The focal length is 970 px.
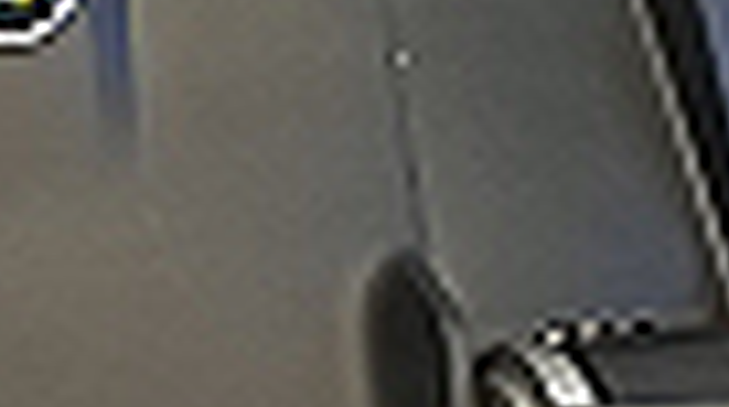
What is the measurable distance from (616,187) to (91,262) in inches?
10.94

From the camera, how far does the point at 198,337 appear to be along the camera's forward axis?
420 mm

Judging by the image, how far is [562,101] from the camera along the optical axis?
1.795 ft

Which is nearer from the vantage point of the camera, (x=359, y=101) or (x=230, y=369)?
(x=230, y=369)

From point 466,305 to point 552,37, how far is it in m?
0.183

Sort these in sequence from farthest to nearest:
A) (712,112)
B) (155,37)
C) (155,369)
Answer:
(712,112) > (155,37) > (155,369)

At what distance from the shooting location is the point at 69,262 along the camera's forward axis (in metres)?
0.423

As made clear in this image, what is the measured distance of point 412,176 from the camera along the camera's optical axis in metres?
0.466

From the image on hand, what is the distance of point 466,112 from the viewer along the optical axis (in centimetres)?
52.9

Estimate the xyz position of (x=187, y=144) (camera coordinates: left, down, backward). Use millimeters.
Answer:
(78, -26, -449)

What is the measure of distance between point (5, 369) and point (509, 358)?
0.202m

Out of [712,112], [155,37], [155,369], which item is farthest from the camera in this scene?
[712,112]

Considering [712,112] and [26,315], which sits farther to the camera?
[712,112]

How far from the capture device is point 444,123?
20.53 inches

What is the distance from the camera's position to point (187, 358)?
416 millimetres

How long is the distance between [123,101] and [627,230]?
0.267 m

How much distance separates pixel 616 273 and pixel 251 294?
0.200 meters

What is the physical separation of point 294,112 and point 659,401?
0.220 m

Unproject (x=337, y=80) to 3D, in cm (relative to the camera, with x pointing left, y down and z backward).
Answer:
(1.2, -5.9, -47.4)

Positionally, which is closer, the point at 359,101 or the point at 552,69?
the point at 359,101

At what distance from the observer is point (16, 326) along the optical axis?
1.350 feet

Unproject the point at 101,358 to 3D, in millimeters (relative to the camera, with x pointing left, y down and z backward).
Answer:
(107, 64, -412)

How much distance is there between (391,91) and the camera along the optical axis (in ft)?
1.568
